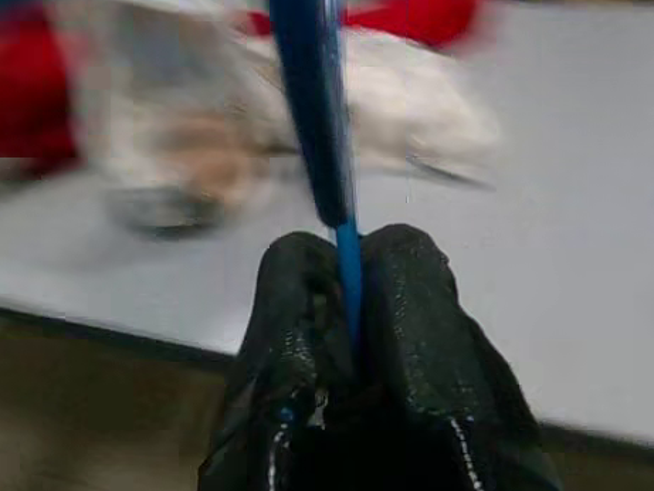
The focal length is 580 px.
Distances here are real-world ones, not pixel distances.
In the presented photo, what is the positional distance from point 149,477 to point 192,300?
2.392 ft

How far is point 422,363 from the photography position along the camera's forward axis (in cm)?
6.3

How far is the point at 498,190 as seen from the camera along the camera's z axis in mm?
345

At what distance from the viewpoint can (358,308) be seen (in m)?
0.075

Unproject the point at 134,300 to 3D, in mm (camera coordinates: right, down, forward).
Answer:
(-89, 25, 263)

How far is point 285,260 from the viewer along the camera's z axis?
0.262ft

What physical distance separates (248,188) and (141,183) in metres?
0.069

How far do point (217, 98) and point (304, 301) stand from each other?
253mm

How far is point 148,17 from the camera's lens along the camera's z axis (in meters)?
0.259

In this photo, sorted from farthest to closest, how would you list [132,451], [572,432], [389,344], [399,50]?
[132,451], [399,50], [572,432], [389,344]

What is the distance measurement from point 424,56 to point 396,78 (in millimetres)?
48

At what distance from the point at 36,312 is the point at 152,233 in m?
0.069

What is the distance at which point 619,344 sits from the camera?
246 mm

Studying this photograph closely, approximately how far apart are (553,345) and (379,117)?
18.4cm

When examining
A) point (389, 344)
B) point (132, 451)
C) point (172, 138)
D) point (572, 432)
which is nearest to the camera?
point (389, 344)

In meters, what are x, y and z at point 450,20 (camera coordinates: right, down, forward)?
(0.131, -0.238, 0.593)

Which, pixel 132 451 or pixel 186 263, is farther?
pixel 132 451

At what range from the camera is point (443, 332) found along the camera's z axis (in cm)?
6.6

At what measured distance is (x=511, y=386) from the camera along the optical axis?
6.5 cm

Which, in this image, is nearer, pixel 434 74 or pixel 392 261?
pixel 392 261

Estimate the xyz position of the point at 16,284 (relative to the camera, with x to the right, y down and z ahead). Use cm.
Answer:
(-15.4, 1.9, 28.0)

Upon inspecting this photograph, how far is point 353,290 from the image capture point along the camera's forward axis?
76 mm

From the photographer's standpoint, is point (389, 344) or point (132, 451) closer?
point (389, 344)
